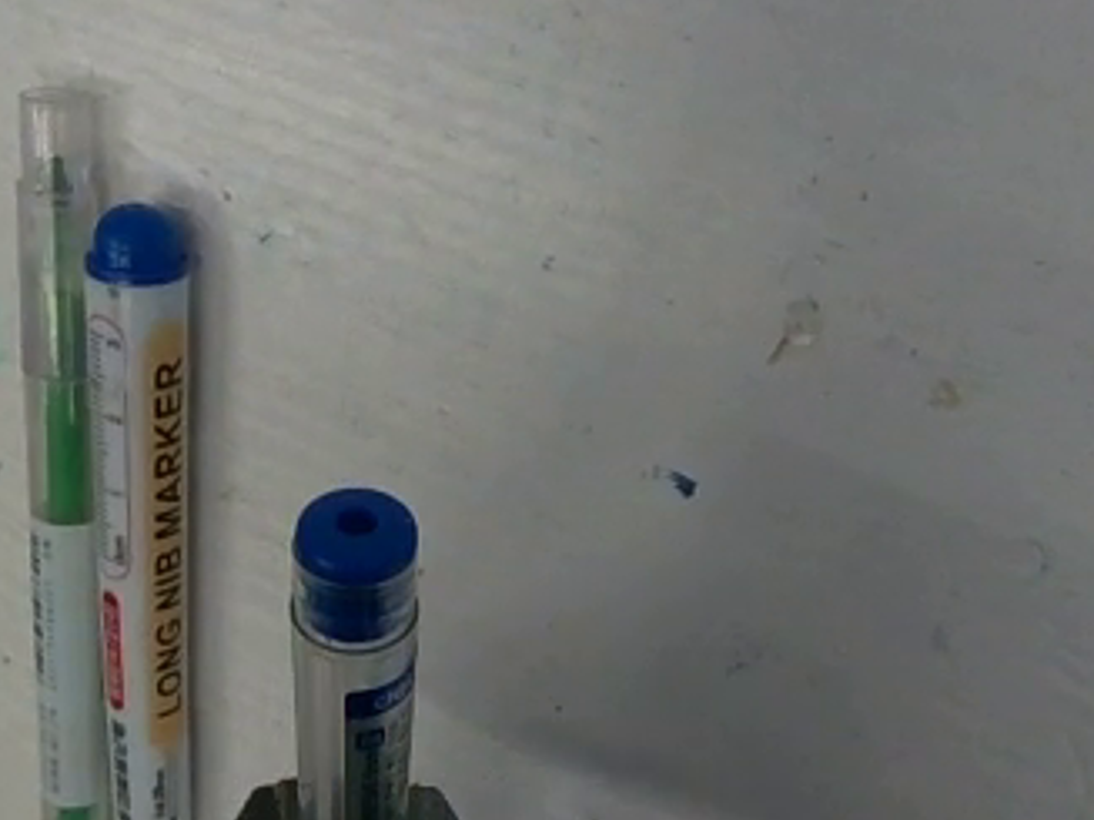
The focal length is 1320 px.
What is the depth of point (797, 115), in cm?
11.9
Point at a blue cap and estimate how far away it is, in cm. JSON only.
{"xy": [142, 249], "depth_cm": 14.6}
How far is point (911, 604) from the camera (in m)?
0.134
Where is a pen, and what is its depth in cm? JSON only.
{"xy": [58, 122], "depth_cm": 14.6}
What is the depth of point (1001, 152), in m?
0.113
